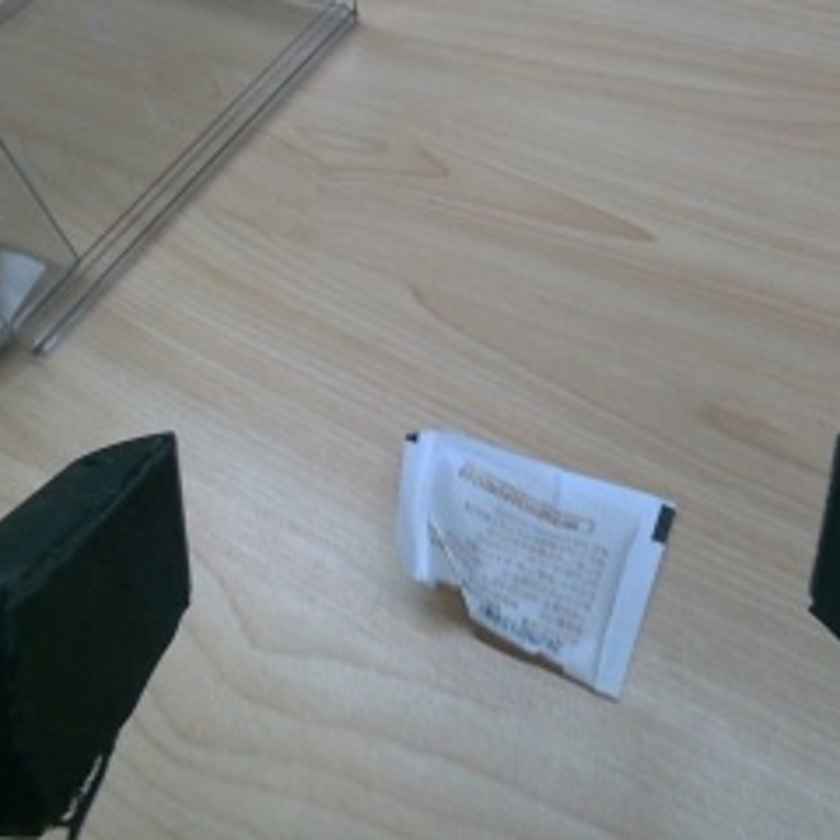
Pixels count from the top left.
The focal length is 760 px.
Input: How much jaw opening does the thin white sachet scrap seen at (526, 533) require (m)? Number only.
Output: 0.059
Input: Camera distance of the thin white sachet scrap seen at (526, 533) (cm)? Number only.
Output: 18.1
